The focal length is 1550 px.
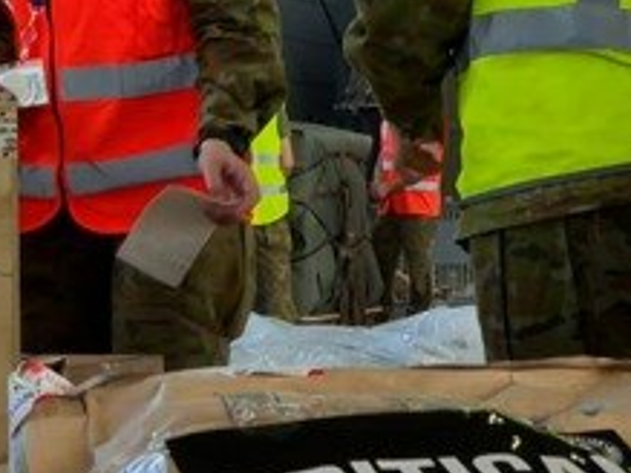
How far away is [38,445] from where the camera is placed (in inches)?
41.1

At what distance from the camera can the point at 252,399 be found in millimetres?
1040

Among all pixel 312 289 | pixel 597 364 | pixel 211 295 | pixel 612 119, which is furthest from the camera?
pixel 312 289

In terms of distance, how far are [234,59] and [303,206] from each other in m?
7.38

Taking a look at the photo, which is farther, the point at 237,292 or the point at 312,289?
the point at 312,289

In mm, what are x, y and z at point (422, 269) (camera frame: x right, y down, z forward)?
(635, 195, 9358)

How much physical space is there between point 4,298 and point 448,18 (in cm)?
64

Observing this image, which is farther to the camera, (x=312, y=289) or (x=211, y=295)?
(x=312, y=289)

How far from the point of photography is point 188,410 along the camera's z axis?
1.02 m

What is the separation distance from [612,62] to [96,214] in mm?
759

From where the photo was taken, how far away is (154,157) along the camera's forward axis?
85.3 inches

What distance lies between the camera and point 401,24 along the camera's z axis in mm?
1880

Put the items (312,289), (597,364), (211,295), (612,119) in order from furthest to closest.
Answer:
(312,289), (211,295), (612,119), (597,364)

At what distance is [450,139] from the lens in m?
2.37

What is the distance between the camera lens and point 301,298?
9.35m

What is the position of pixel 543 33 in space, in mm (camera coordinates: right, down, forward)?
(265, -237, 1811)

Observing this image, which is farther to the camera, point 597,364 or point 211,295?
point 211,295

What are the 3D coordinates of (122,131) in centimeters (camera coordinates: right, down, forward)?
(-27, -15, 217)

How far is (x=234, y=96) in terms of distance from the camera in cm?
210

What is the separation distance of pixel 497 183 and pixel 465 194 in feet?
0.22

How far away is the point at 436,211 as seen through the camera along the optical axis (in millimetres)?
9103

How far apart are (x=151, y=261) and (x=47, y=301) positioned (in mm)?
233

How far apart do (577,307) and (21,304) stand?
803 mm
